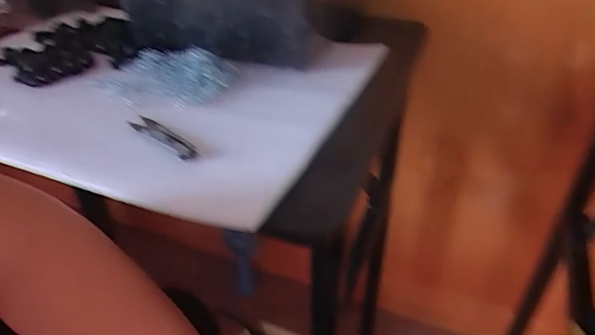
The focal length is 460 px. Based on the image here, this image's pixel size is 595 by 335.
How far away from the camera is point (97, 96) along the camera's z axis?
49.2 centimetres

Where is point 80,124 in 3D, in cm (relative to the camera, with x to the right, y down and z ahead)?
(-22.3, -4.4, 46.7)

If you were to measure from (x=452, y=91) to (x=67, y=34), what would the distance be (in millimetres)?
948

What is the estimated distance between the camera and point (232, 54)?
56.3cm

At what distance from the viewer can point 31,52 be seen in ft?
1.88

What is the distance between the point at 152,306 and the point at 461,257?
0.83 m

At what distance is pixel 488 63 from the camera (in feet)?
3.65

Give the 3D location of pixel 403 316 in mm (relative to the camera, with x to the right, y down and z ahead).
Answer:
(255, 361, 1101)

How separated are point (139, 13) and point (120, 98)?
0.17m

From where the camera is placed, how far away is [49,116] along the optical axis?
0.48 meters

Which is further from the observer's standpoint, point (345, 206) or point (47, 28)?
point (47, 28)

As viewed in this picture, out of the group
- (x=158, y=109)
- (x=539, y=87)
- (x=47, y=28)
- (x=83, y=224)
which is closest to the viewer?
(x=83, y=224)

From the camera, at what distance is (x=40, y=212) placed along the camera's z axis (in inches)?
12.45

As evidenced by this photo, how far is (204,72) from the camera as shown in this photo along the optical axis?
0.51 metres

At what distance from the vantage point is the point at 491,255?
0.98 m

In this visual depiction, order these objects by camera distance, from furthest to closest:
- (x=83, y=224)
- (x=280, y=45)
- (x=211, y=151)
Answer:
(x=280, y=45) > (x=211, y=151) > (x=83, y=224)

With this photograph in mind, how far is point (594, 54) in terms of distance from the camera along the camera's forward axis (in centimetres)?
99.4

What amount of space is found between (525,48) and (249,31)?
30.21 inches

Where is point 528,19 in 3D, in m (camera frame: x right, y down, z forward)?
(0.473, -0.302, 0.932)

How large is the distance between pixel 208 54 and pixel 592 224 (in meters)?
0.56

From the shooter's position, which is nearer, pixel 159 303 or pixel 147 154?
pixel 159 303

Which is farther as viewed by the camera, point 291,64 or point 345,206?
point 291,64

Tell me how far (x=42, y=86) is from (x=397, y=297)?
2.888ft
